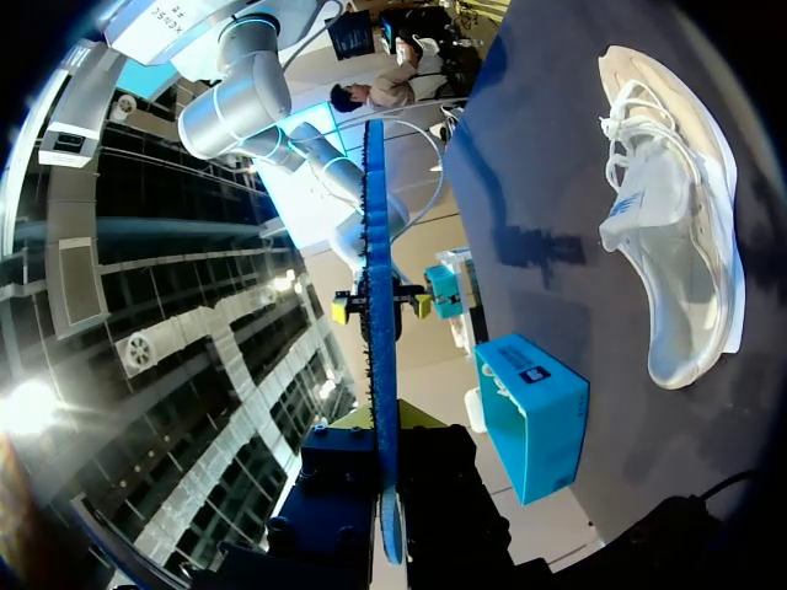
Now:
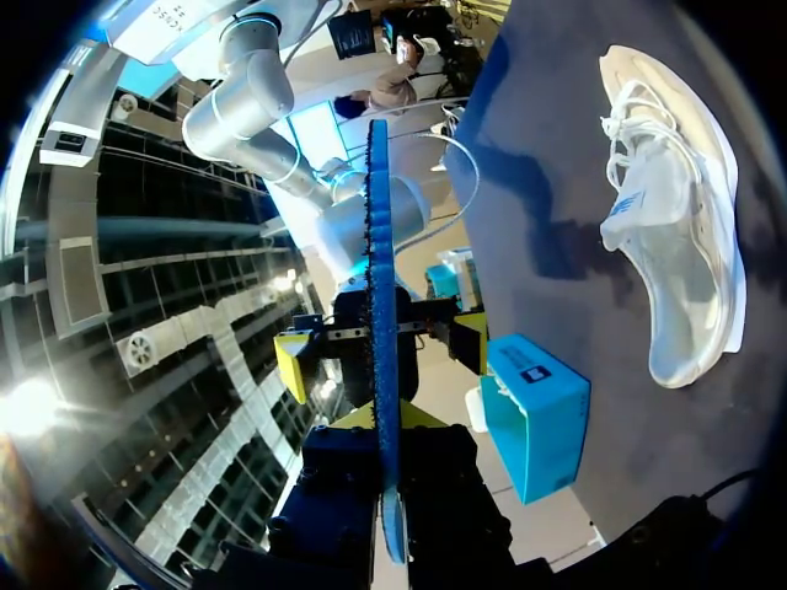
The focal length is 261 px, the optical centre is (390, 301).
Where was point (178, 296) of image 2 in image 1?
[178, 297]
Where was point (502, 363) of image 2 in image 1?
[501, 363]
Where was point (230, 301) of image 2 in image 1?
[229, 302]
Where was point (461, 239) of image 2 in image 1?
[460, 239]
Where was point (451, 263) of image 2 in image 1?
[450, 264]
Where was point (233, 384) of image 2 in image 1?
[232, 384]
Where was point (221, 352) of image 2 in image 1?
[221, 352]
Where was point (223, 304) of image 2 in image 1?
[222, 304]
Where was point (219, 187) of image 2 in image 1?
[218, 188]
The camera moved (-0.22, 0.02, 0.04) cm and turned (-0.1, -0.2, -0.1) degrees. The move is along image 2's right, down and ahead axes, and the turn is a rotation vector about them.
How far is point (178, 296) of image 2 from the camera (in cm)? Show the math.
In image 1: (178, 297)
Lens distortion: too large to triangulate
Depth: about 319.7 cm
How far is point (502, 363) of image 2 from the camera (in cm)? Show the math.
In image 1: (501, 363)
Lens distortion: too large to triangulate
Depth: about 56.0 cm
